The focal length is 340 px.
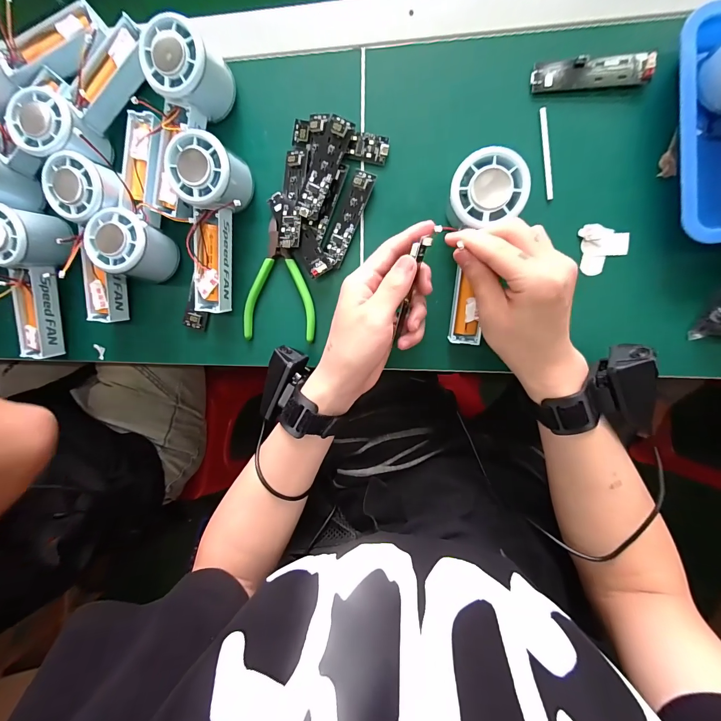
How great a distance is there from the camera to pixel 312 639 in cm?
23.1

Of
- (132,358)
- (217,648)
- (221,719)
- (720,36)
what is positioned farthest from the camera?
(132,358)

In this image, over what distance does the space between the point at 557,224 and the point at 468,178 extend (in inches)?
4.40

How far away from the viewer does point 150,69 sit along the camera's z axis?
0.932 feet

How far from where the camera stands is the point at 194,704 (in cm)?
18.8

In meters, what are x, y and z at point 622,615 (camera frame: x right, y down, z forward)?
(0.214, 0.208, 0.275)

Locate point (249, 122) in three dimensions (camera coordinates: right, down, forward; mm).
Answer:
(-110, -235, 333)

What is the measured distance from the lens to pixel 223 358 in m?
0.371

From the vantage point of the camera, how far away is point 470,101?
1.005 ft

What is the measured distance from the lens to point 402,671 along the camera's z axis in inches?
8.53

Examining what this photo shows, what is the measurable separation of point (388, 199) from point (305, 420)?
22.0cm

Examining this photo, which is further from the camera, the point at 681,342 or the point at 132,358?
the point at 132,358

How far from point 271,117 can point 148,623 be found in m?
0.457

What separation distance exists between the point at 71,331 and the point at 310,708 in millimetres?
432

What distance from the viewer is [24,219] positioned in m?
0.323

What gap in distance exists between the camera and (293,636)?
0.231 m

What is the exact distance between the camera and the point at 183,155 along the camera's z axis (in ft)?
0.929

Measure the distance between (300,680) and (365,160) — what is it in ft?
1.323

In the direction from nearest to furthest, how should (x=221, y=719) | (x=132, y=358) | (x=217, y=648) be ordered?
(x=221, y=719) < (x=217, y=648) < (x=132, y=358)

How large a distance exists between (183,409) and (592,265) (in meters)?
0.621

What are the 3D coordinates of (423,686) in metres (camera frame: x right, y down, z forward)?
(0.039, 0.201, 0.208)

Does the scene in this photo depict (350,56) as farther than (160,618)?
Yes
